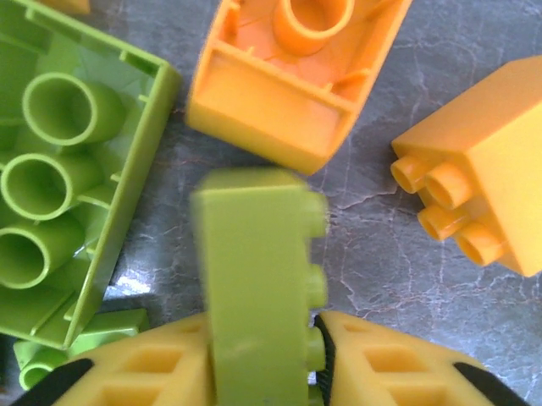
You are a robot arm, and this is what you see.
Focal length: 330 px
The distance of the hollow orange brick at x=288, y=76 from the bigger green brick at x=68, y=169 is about 0.047m.
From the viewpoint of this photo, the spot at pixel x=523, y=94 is 0.065m away.
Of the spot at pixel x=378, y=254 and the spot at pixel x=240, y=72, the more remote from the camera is the spot at pixel x=378, y=254.
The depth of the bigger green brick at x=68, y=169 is 0.065m.
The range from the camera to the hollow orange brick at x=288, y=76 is 0.062m.
